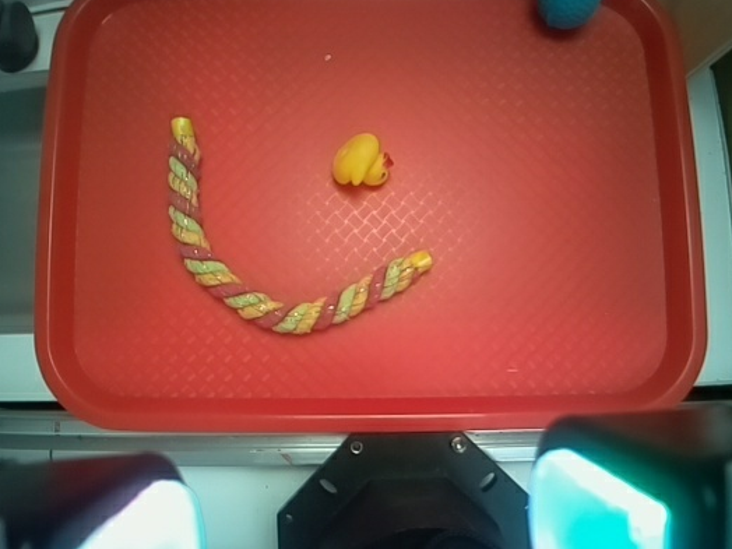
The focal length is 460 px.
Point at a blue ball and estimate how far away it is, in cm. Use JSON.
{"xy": [567, 0], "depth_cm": 27.0}
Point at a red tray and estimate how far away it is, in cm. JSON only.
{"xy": [71, 355], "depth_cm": 28.3}
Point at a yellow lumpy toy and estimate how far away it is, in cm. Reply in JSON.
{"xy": [361, 162], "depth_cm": 27.4}
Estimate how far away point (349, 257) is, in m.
0.291
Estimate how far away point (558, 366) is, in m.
0.291
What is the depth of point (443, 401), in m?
0.286
